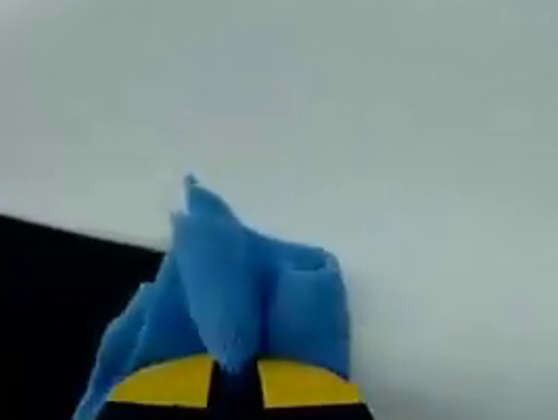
Prompt: distance from camera to point x=237, y=272?
(1) 19.5 centimeters
(2) 11.4 centimeters
Response: (2)

Prompt: How far away does point x=19, y=207 sit from the point where this was shot?
(1) 11.6 centimeters
(2) 24.3 centimeters
(3) 16.8 centimeters
Response: (3)

Prompt: Hey, which is nearer the camera, point x=132, y=38 or point x=533, y=258?
(1) point x=132, y=38
(2) point x=533, y=258
Response: (2)

